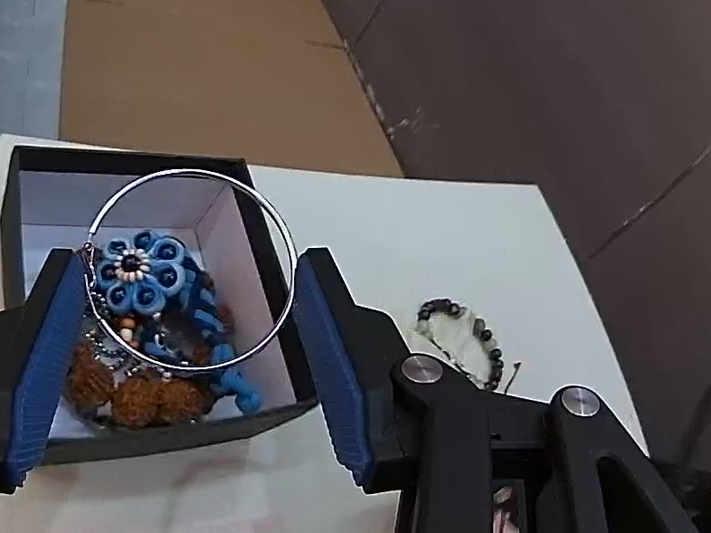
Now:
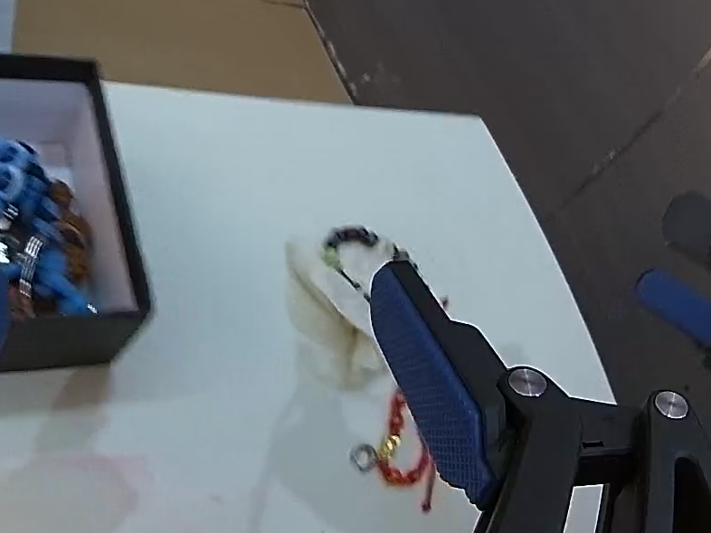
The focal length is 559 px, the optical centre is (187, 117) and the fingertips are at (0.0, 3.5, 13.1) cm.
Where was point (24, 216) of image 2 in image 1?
[183, 308]
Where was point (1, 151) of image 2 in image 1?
[158, 247]
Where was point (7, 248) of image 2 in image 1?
[163, 337]
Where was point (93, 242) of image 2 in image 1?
[237, 330]
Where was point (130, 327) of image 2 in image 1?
[291, 415]
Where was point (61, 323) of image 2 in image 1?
[234, 420]
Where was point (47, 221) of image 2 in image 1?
[209, 312]
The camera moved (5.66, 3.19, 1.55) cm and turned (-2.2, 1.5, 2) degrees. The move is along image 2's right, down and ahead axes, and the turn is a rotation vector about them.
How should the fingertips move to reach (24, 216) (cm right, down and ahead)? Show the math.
Same point in image 1: (183, 308)
Lens distortion: small
With the camera's turn undone = (183, 308) rotated by (2.2, -1.5, -2) degrees = (175, 285)
Shift in x = 175 - 24 = 151 px
Pixels from centre = 175 - 187 = -12 px
Depth = (focal length × move right - pixels from centre × move ahead) / shift = (559 × 5.66 - (-12) × 1.55) / 151 = (3163.94 - (-18.6)) / 151 = 3182.54 / 151 = 21.1 cm
Right of the camera ≈ -6.4 cm
Down from the camera ≈ 3.9 cm
From the fingertips = (right, down, depth) - fingertips = (-6.4, 3.9, 21.1) - (0.0, 3.5, 13.1) = (-6.4, 0.4, 8.0) cm
Between the fingers? no
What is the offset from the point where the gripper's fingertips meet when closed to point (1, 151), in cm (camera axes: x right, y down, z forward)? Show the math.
Same point in image 1: (158, 247)
Lens distortion: small
With the camera's turn undone = (158, 247) rotated by (2.2, -1.5, -2) degrees = (148, 226)
Shift in x = 148 - 1 = 147 px
Pixels from centre = 148 - 187 = -39 px
Depth = (focal length × move right - pixels from centre × move ahead) / shift = (559 × 5.66 - (-39) × 1.55) / 147 = (3163.94 - (-60.45)) / 147 = 3224.39 / 147 = 21.9 cm
Right of the camera ≈ -7.6 cm
Down from the camera ≈ 1.4 cm
From the fingertips = (right, down, depth) - fingertips = (-7.6, 1.4, 21.9) - (0.0, 3.5, 13.1) = (-7.6, -2.1, 8.8) cm
Between the fingers? no
